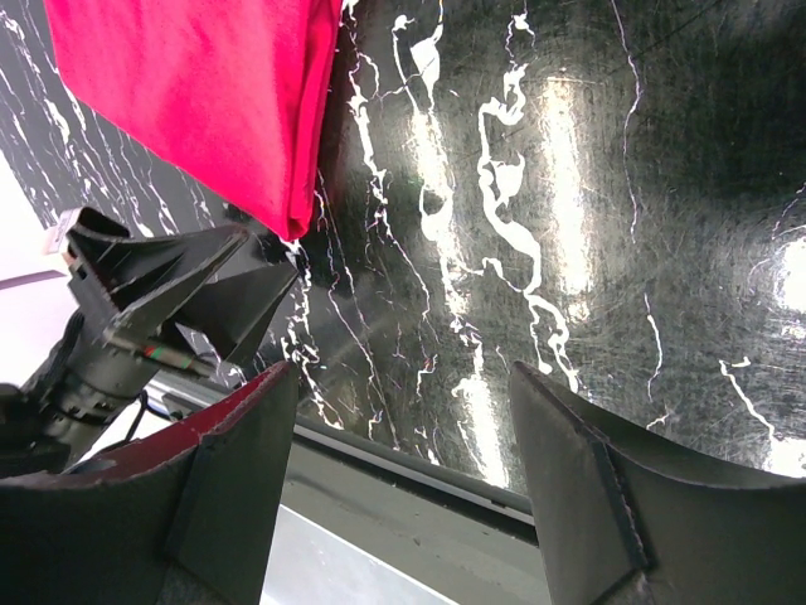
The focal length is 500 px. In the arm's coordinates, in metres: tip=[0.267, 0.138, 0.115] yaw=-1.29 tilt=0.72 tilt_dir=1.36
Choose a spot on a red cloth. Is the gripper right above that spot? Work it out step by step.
Red cloth: at (217, 82)
Going straight down, the gripper lands at: (549, 252)
Offset right in the image ≈ -0.179 m
Offset up in the image ≈ 0.061 m
Image right, in the arm's axes = (cos(yaw), sin(yaw)) = (cos(-1.29), sin(-1.29)) = (0.277, -0.961)
Image up, in the arm's axes = (-sin(yaw), cos(yaw)) = (0.961, 0.277)
Move = offset right × image right + offset up × image up = -0.179 × (0.277, -0.961) + 0.061 × (0.961, 0.277) = (0.009, 0.189) m
Goal = tip + move = (0.267, 0.138) + (0.009, 0.189) = (0.276, 0.327) m
Distance to move = √(0.009² + 0.189²) = 0.189 m
Lined up (within 0.02 m)? 0.189 ≥ 0.02, so no
